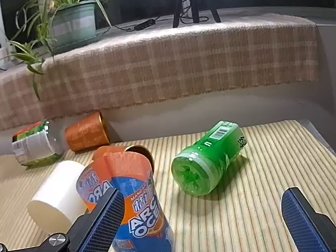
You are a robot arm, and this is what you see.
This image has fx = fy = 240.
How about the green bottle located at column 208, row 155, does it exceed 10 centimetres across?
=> No
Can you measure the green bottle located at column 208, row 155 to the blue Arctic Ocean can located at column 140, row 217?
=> 14.6 centimetres
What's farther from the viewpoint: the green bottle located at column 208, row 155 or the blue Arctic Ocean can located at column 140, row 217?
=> The green bottle
